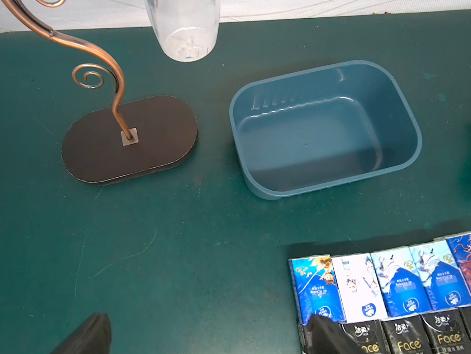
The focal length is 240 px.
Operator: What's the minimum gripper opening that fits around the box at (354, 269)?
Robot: 5.0 centimetres.
